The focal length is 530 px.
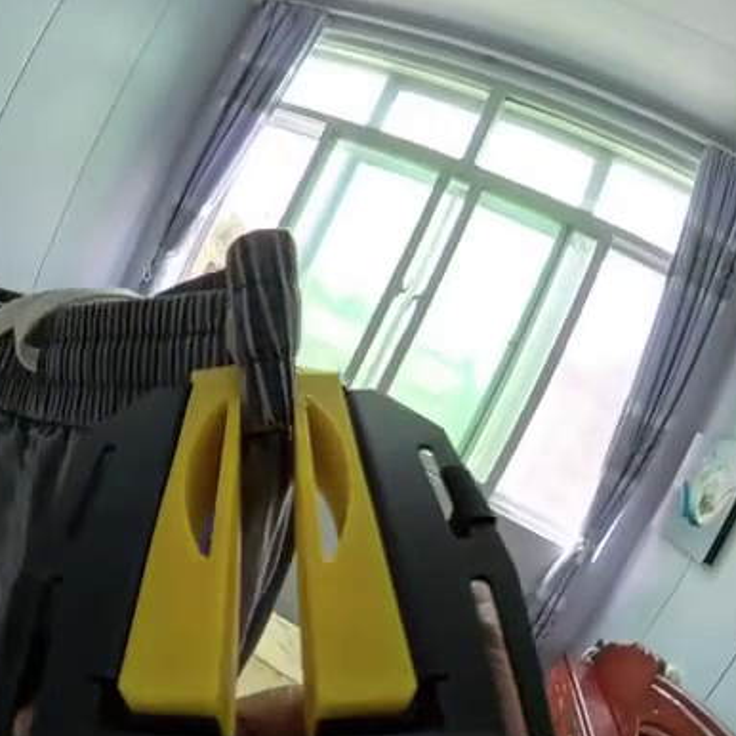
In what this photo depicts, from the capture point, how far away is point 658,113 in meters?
2.515

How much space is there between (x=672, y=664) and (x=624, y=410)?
3.829 feet

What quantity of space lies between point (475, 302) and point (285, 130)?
1479 millimetres

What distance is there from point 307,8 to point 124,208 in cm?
164.2

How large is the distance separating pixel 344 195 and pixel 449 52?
102.5 cm

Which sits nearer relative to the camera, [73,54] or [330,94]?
[73,54]

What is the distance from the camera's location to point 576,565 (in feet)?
7.525

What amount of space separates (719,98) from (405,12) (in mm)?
1727

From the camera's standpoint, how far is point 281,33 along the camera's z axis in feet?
9.214

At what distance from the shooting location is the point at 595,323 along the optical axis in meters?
2.526

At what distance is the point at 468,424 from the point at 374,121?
171.7 centimetres

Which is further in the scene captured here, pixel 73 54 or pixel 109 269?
pixel 109 269

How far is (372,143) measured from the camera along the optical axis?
2.802 m

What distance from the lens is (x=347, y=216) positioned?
2.811 metres

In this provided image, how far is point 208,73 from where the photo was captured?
274.2 cm

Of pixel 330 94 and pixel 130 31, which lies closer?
pixel 130 31

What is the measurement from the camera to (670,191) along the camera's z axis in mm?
2547

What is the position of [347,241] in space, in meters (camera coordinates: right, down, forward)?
(-0.097, -0.672, 2.795)

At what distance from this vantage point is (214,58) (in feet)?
8.927

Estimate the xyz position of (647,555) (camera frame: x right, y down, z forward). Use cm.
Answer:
(126.4, 80.5, 213.9)

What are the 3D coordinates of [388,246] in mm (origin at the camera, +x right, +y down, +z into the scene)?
(112, -626, 2747)
